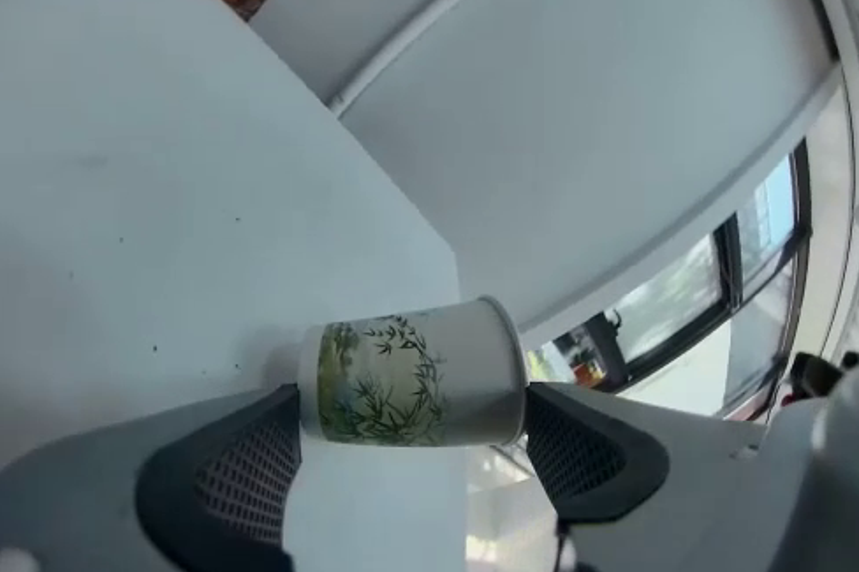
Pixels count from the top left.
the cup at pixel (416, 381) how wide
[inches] 1.6
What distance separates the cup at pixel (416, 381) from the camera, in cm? 6.6
